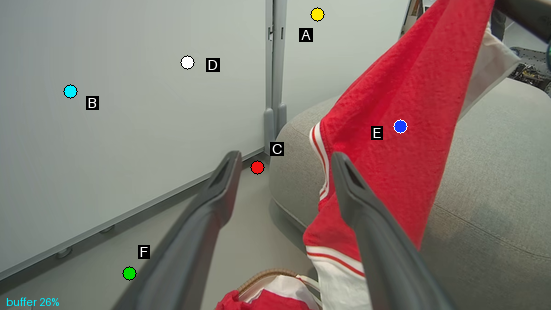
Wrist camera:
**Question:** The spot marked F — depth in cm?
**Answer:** 55.1 centimeters.

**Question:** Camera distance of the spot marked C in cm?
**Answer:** 90.3 centimeters.

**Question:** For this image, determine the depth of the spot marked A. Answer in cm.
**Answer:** 77.0 centimeters.

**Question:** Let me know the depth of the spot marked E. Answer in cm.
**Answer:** 18.2 centimeters.

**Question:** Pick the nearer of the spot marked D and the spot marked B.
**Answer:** The spot marked B.

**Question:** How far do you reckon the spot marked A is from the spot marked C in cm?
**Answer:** 60.8 centimeters.

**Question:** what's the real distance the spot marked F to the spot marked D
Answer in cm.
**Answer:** 54.1 centimeters.

